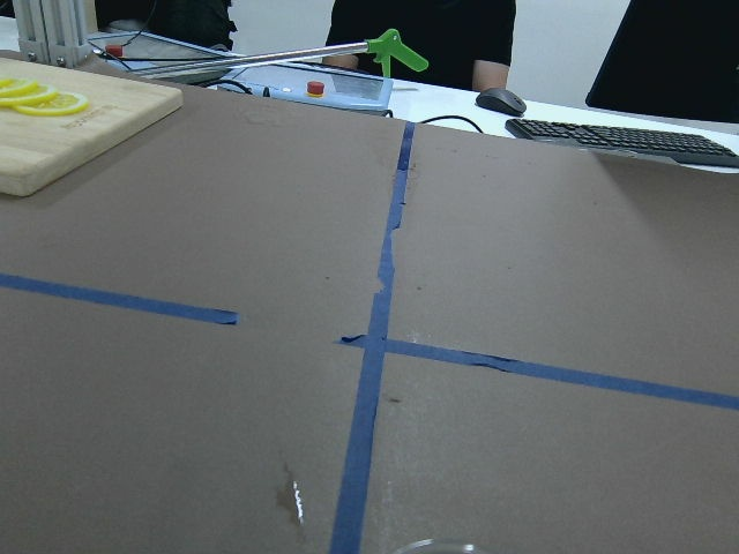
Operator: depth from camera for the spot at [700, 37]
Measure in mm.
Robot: 609
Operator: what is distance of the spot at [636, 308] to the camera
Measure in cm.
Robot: 33.7
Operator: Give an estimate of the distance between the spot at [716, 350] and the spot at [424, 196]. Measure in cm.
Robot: 23.1
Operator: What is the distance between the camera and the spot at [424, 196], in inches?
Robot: 17.3
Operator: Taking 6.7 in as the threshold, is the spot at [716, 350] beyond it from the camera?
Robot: Yep.
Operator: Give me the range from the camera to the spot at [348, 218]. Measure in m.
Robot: 0.387
